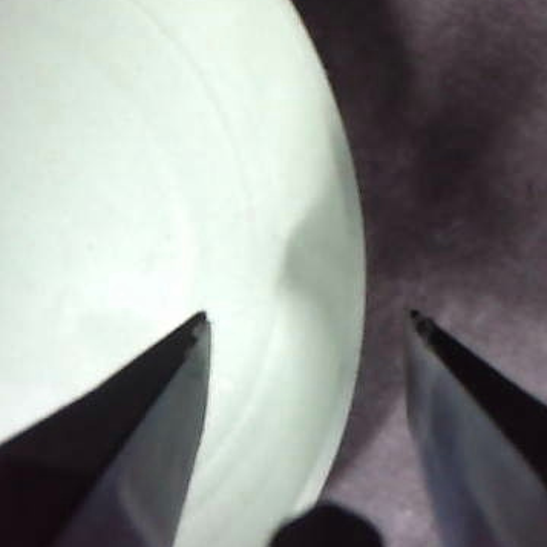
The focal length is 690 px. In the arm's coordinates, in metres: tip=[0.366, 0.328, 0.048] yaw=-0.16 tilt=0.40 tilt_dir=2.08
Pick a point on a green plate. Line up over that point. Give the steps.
Green plate: at (46, 169)
Where the gripper would land: (350, 328)
Gap right in the picture ≈ -0.076 m
Gap up in the picture ≈ 0.032 m
Picture right, in the arm's axes = (cos(yaw), sin(yaw)) = (cos(-0.16), sin(-0.16)) = (0.987, -0.159)
Picture up, in the arm's axes = (-sin(yaw), cos(yaw)) = (0.159, 0.987)
Move = gap right · picture right + gap up · picture up = -0.076 · (0.987, -0.159) + 0.032 · (0.159, 0.987) = (-0.070, 0.044) m
Target = tip + move = (0.366, 0.328) + (-0.070, 0.044) = (0.296, 0.372) m
Distance to move = √((-0.070)² + 0.044²) = 0.083 m
Lined up before moving (within 0.02 m)? 0.083 ≥ 0.02, so no
